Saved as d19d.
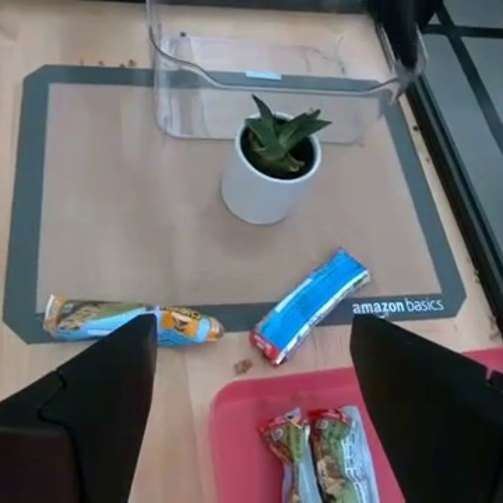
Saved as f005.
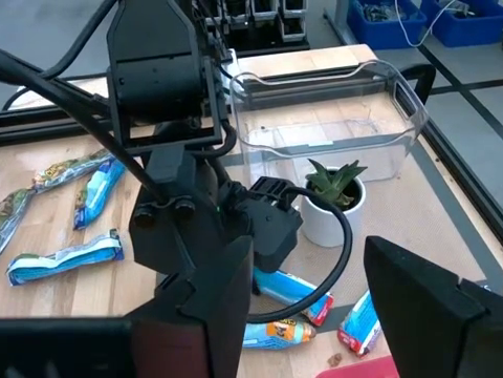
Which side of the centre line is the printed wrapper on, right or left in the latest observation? Right.
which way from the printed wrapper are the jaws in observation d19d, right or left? Right.
